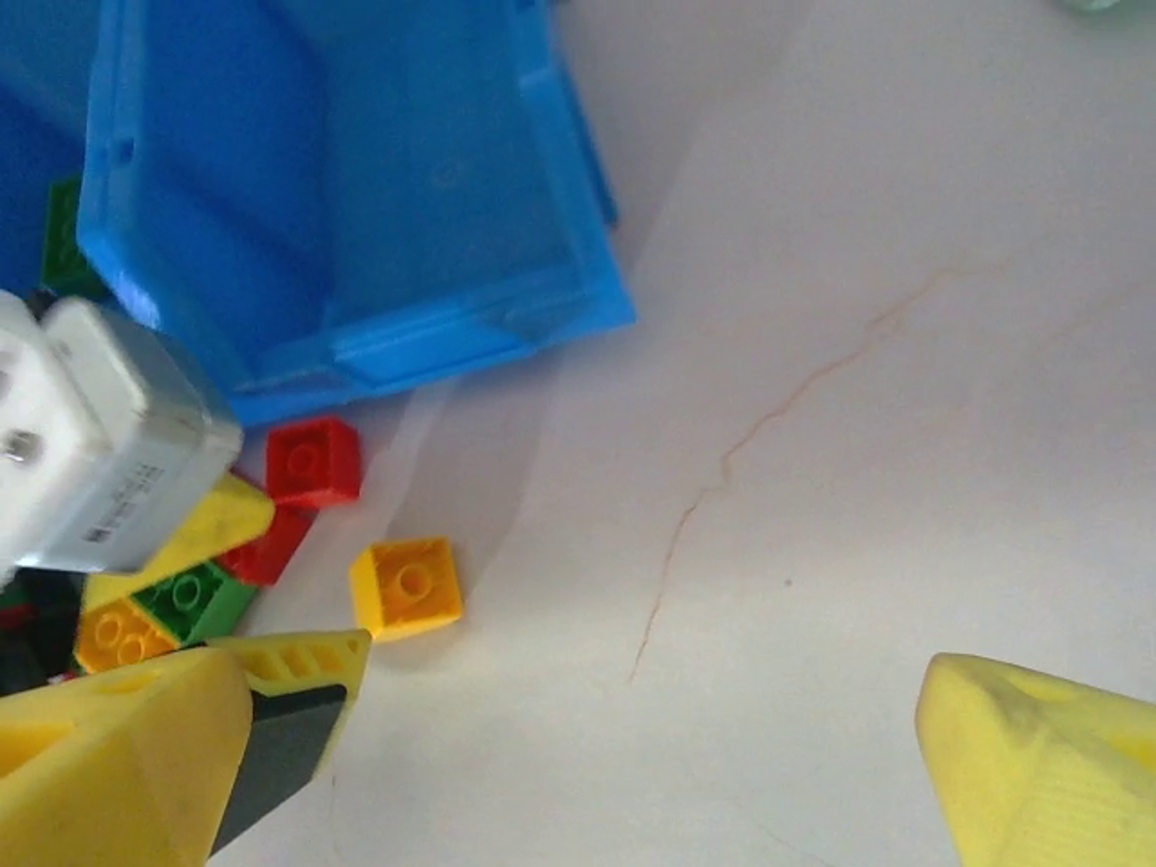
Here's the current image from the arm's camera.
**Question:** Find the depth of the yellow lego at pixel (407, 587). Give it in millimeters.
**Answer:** 260 millimeters, roughly.

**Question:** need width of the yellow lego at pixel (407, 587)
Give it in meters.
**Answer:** My estimate is 0.039 meters.

